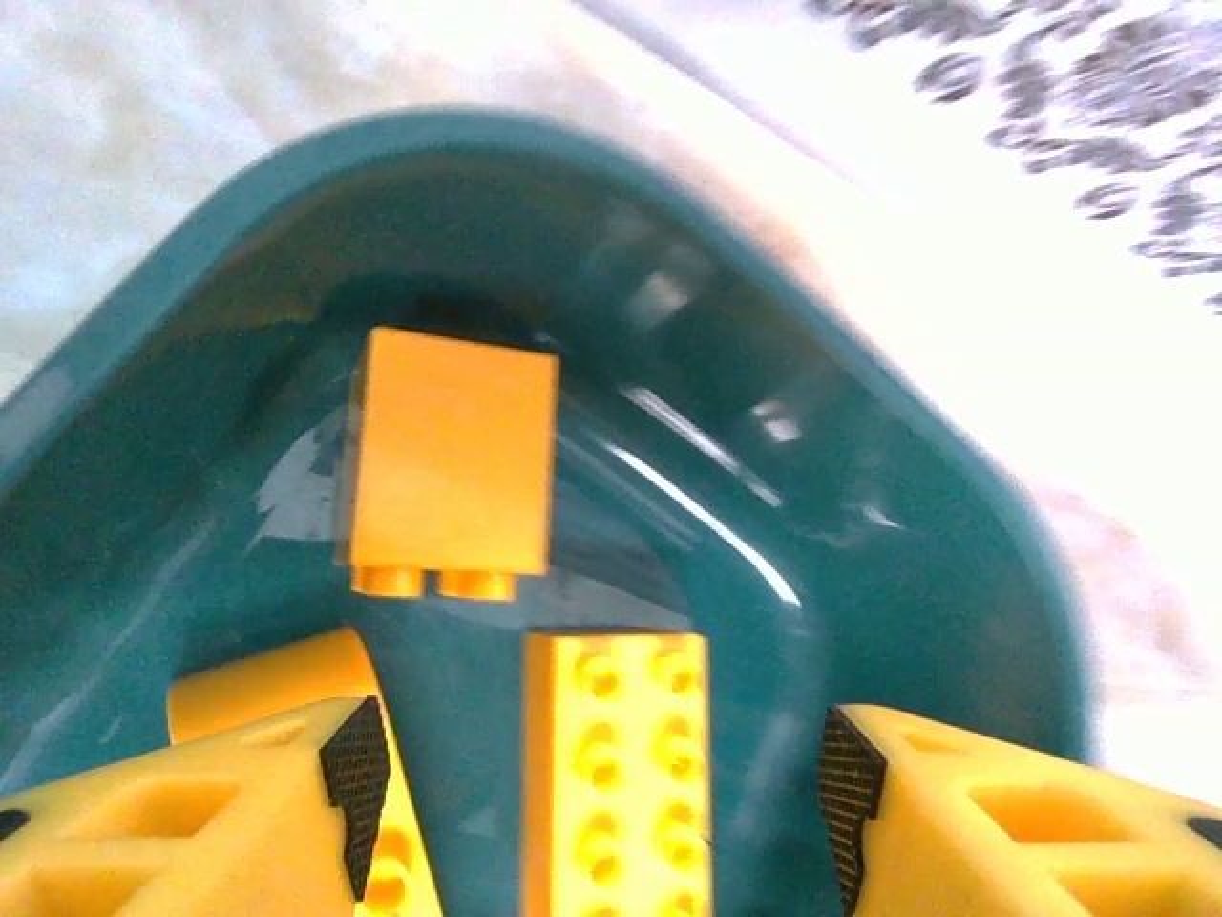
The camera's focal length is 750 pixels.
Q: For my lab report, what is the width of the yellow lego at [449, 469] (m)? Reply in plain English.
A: A grasp on the yellow lego at [449, 469] requires a jaw opening of about 0.033 meters.
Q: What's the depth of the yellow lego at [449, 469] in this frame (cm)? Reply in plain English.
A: Measured from the camera, the yellow lego at [449, 469] is 12.6 centimeters away.
